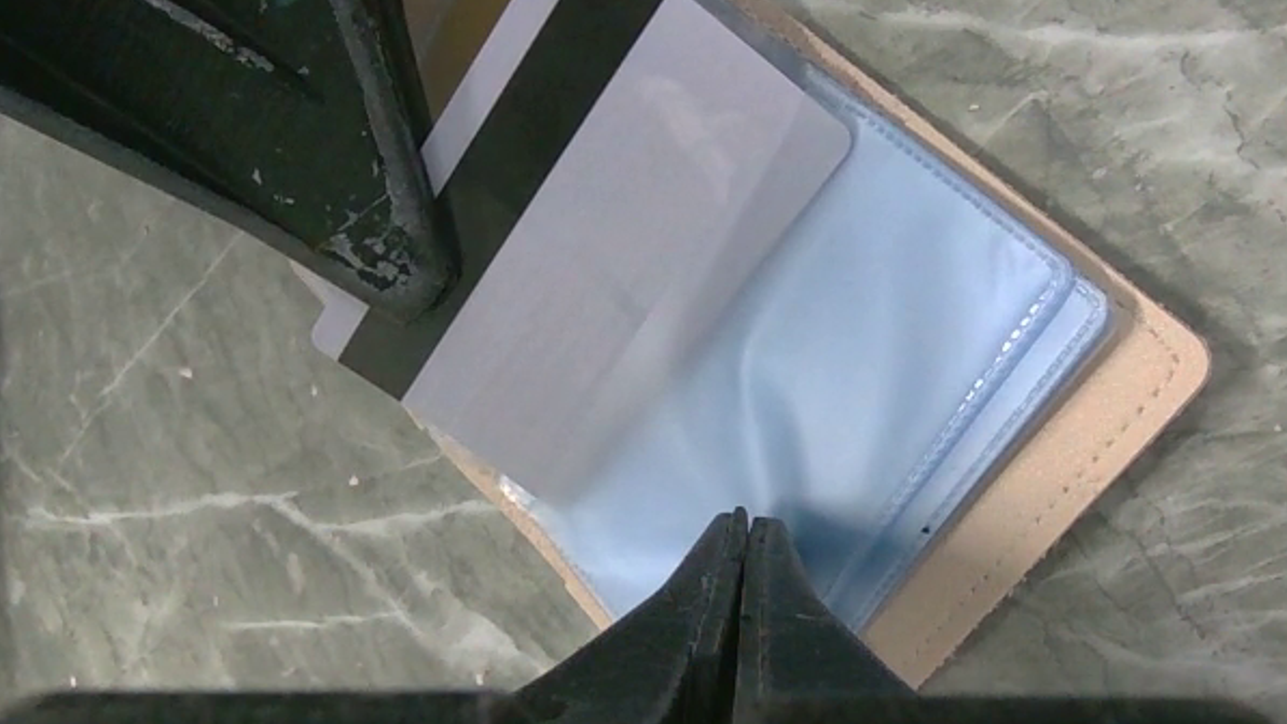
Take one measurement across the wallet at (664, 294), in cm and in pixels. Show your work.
True size ≈ 11.6 cm
Endpoints: (434, 111), (1021, 577)
Size in the image = √((1021 - 434)² + (577 - 111)²) = 749 px
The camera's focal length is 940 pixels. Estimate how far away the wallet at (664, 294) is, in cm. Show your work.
Distance from the camera = focal length · true size / size in the image = 940 · 11.6 / 749 = 14.6 cm
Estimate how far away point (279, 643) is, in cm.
21.5
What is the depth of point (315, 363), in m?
0.207
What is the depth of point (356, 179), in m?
0.144
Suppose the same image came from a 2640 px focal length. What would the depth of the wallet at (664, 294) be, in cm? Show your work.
Distance from the camera = focal length · true size / size in the image = 2640 · 11.6 / 749 = 40.9 cm
